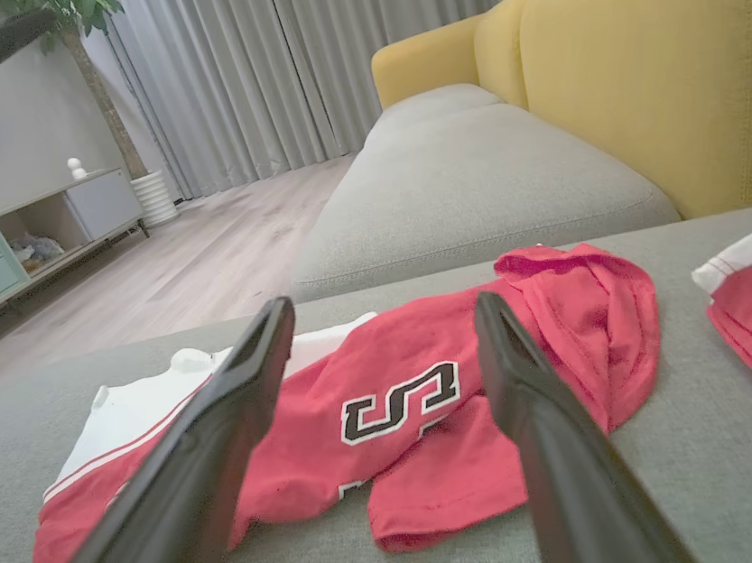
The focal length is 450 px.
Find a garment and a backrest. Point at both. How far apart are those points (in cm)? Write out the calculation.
Garment: at (383, 419), depth ≈ 22.5 cm
Backrest: at (736, 41), depth ≈ 43.9 cm
Gap across the image ≈ 47.6 cm
Depth gap = 43.9 - 22.5 = 21.4 cm
Straight-line distance = √(gap across the image² + depth gap²) = √(47.6² + 21.4²) = 52.2 cm
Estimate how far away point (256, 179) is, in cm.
382.4
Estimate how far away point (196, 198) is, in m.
3.919
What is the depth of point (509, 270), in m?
0.358
